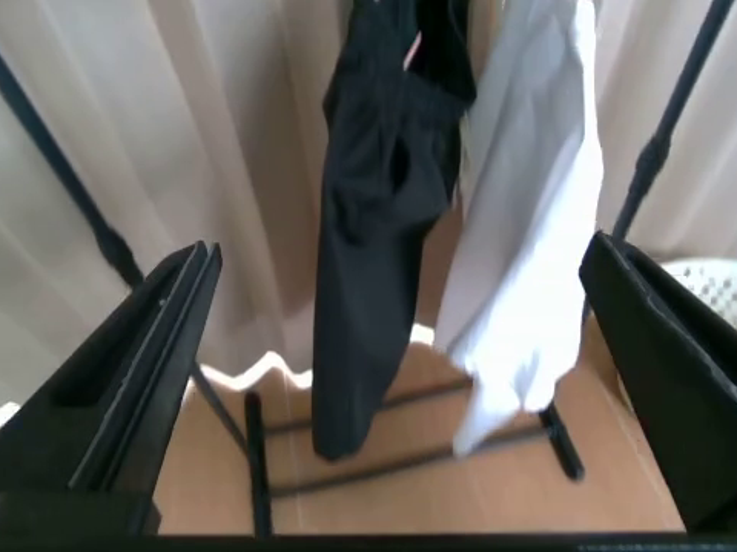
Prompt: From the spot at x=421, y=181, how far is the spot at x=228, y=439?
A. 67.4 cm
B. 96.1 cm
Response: B

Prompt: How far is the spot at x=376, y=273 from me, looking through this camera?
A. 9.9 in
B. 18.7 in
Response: B

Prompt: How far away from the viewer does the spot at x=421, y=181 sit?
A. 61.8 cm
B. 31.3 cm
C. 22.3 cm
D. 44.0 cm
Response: D

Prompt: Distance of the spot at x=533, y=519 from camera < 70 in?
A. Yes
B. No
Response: A

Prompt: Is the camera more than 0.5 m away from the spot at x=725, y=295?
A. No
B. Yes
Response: B

